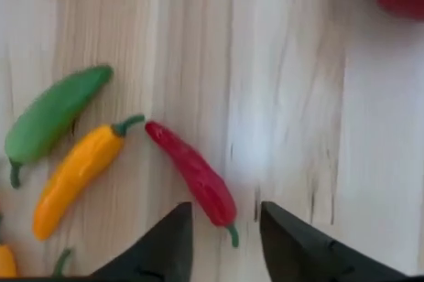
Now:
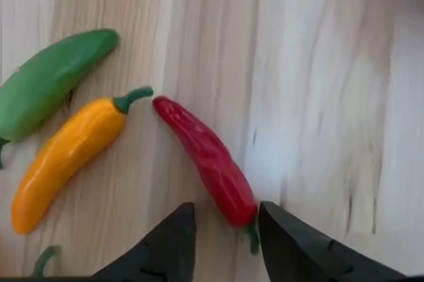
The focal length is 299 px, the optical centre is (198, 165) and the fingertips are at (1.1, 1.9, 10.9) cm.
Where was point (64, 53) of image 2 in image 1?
[68, 89]
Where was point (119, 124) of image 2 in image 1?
[118, 146]
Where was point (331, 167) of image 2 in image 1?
[296, 171]
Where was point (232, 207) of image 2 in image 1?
[215, 211]
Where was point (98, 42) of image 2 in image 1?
[96, 77]
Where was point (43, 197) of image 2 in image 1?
[58, 209]
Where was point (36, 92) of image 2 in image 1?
[47, 123]
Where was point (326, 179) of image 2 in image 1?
[292, 182]
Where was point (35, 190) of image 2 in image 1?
[52, 205]
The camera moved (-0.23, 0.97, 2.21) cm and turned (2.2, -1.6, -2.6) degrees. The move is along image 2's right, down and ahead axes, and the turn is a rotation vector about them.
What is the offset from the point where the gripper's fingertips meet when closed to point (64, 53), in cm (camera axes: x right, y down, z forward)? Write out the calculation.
Match in image 1: (68, 89)
Lens distortion: small
Without the rotation = (68, 89) rotated by (-2.2, 1.6, 2.6) degrees = (82, 96)
Shift in y = 96 - 53 = 43 px
Pixels from centre = 96 - 165 = -69 px
Depth = (focal length × move down - pixels from centre × move ahead) / shift = (299 × 0.97 - (-69) × 2.21) / 43 = (290.03 - (-152.49)) / 43 = 442.52 / 43 = 10.3 cm
Right of the camera = (x - centre x) × depth / focal length = (64 - 198) × 10.3 / 299 = -4.6 cm
Down from the camera = (y - centre y) × depth / focal length = (53 - 165) × 10.3 / 299 = -3.9 cm
From the fingertips = (right, down, depth) - fingertips = (-4.6, -3.9, 10.3) - (1.1, 1.9, 10.9) = (-5.7, -5.8, -0.6) cm
Would the fingertips close on that exact spot? no
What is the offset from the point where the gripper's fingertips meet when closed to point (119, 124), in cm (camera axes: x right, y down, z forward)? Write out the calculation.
Match in image 1: (118, 146)
Lens distortion: small
Without the rotation = (118, 146) rotated by (-2.2, 1.6, 2.6) degrees = (128, 154)
Shift in y = 154 - 124 = 30 px
Pixels from centre = 154 - 165 = -11 px
Depth = (focal length × move down - pixels from centre × move ahead) / shift = (299 × 0.97 - (-11) × 2.21) / 30 = (290.03 - (-24.31)) / 30 = 314.34 / 30 = 10.5 cm
Right of the camera = (x - centre x) × depth / focal length = (119 - 198) × 10.5 / 299 = -2.8 cm
Down from the camera = (y - centre y) × depth / focal length = (124 - 165) × 10.5 / 299 = -1.4 cm
From the fingertips = (right, down, depth) - fingertips = (-2.8, -1.4, 10.5) - (1.1, 1.9, 10.9) = (-3.9, -3.3, -0.4) cm
Would the fingertips close on that exact spot? no
